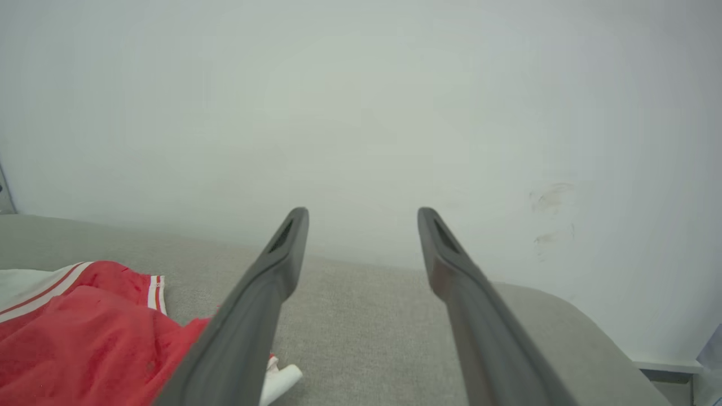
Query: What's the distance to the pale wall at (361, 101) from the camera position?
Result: It's roughly 0.547m from the lens.
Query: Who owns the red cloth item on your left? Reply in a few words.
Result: I can't tell from the photo.
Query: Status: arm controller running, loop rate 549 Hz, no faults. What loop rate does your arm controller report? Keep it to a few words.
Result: 549 Hz
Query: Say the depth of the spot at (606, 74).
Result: Looks like 0.486m.
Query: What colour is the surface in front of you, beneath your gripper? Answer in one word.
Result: Grey
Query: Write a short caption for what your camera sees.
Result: Gripper fingers near some red and white fabric
